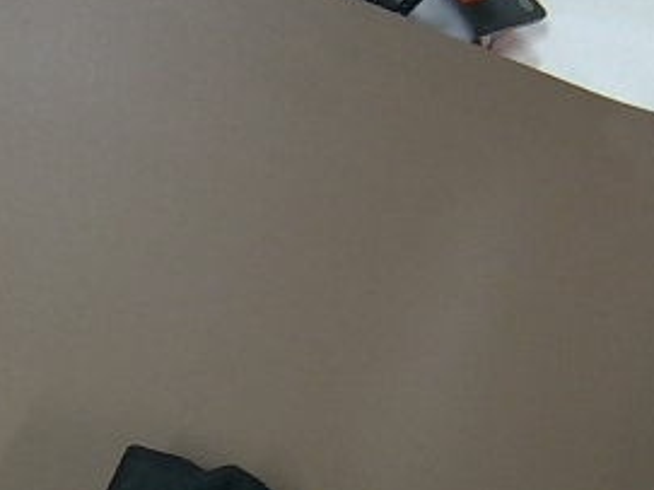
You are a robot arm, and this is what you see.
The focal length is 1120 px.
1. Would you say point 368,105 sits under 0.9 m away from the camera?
Yes.
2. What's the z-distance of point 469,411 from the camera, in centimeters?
Roughly 34 cm.
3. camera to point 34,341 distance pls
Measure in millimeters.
319 mm from the camera.
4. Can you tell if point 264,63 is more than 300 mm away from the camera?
Yes.
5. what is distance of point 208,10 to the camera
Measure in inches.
Close to 15 in.
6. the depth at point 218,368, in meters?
It's 0.33 m away.
